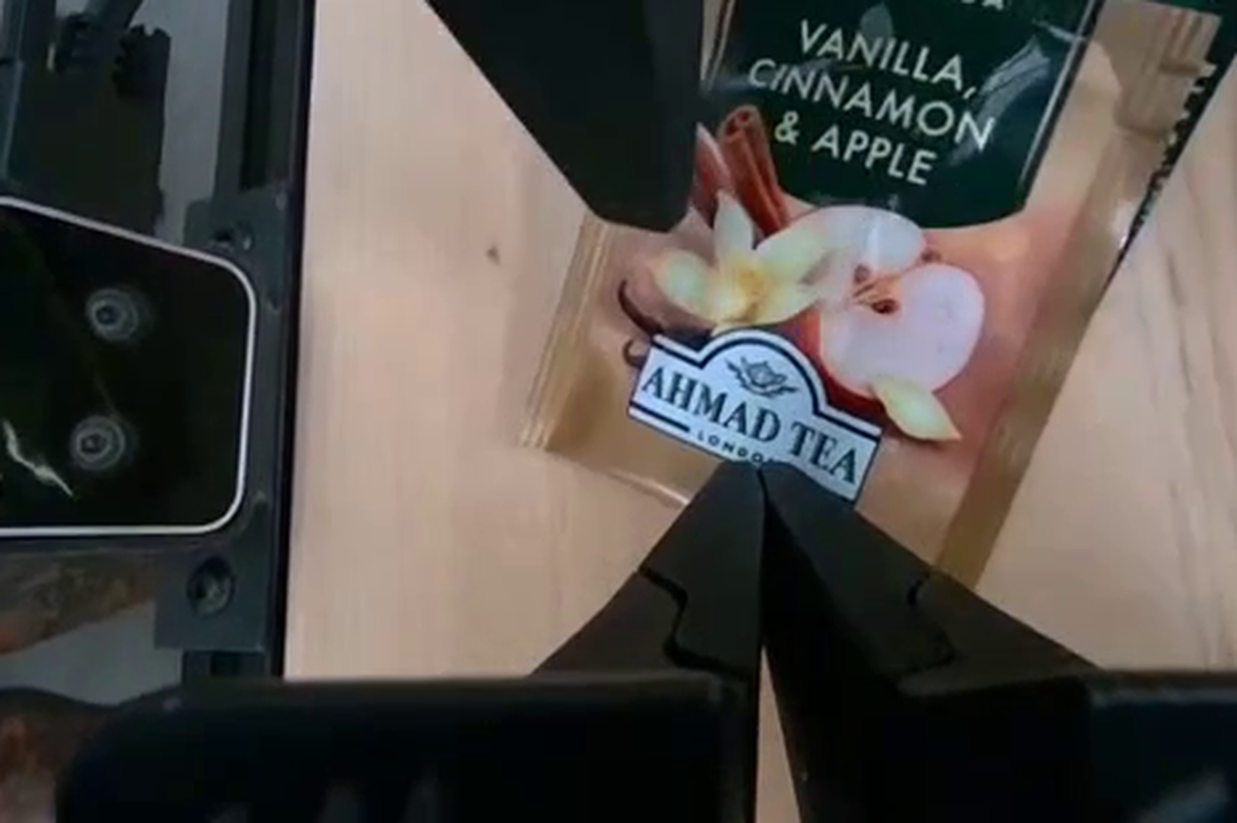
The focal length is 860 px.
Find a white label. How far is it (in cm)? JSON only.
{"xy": [733, 396], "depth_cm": 11.2}
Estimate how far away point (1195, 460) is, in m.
0.094
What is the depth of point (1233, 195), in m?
0.097
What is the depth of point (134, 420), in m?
0.116
